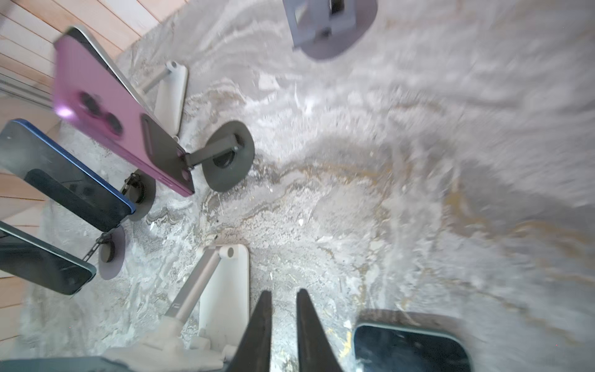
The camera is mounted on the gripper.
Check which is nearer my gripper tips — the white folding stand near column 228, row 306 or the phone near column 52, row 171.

The white folding stand.

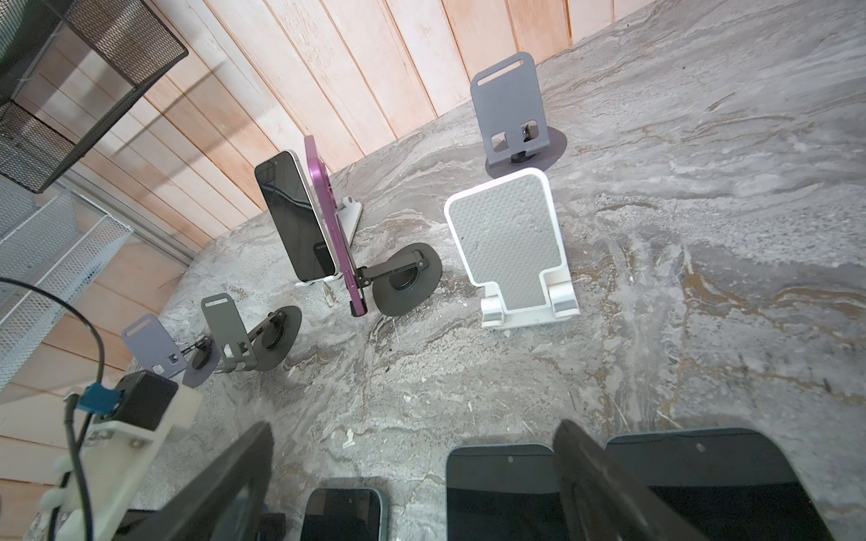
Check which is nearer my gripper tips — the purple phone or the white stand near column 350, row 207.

The purple phone.

